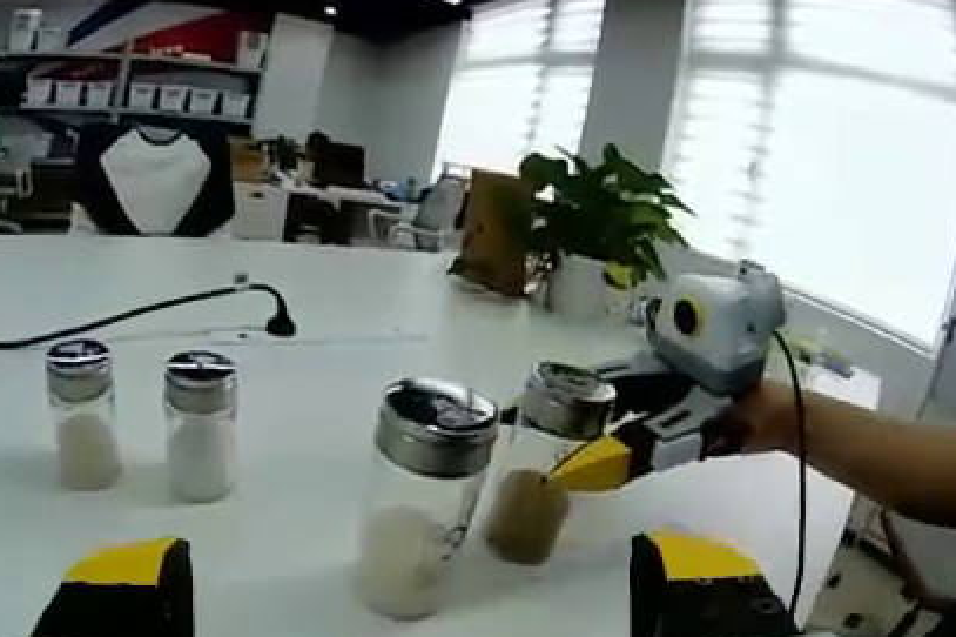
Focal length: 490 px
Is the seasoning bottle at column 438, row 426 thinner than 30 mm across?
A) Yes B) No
B
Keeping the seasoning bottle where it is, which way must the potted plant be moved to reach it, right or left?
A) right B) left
B
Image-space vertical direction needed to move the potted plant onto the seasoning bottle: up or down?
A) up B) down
B
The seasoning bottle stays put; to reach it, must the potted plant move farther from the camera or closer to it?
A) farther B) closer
B
